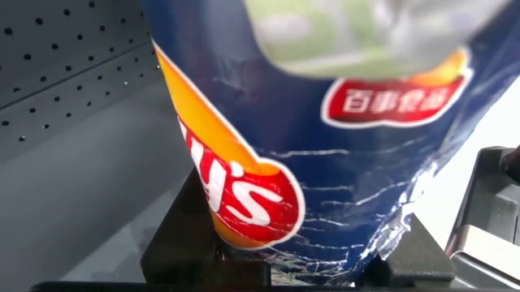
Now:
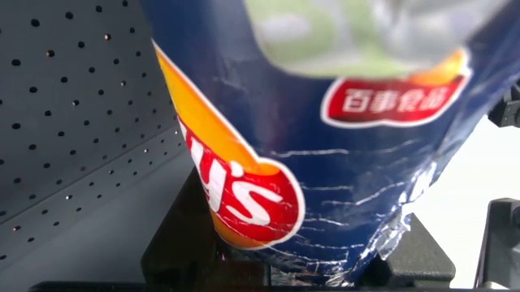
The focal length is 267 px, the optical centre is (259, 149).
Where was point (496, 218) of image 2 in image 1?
[485, 164]
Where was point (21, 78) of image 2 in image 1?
out of view
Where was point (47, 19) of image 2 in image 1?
out of view
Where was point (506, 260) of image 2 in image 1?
[488, 206]
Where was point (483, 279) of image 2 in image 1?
[462, 223]
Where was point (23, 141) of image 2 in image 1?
out of view
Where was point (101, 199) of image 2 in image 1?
[50, 130]
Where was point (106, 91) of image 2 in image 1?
out of view
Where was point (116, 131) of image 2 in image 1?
[55, 49]
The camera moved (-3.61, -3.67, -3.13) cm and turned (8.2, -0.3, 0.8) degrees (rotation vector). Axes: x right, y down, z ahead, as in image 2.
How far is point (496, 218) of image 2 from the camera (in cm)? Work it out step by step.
In image 1: (485, 164)
Lens distortion: small
Without the rotation = (485, 164) rotated by (-8.2, 0.3, -0.8) degrees = (492, 200)
Parallax in y = 200 - 218 = -18 px
Pixels from centre = 200 - 149 = 51 px
Depth = (focal length * move down - pixels from centre * move ahead) / parallax = (267 * (-3.67) - 51 * (-3.13)) / (-18) = (-979.89 - (-159.63)) / (-18) = -820.26 / (-18) = 45.6 cm
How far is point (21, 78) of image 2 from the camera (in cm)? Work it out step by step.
In image 1: out of view, so can't triangulate
Depth ≈ 20.9 cm
